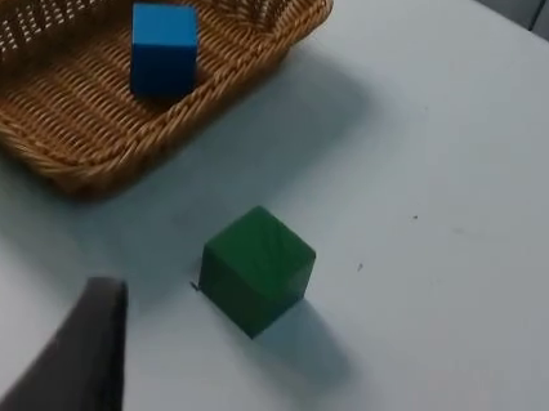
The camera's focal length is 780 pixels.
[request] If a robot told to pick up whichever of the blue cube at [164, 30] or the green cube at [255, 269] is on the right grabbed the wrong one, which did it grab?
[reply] the blue cube
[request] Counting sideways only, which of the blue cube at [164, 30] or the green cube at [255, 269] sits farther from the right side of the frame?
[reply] the blue cube
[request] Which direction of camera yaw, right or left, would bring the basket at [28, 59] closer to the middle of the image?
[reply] left
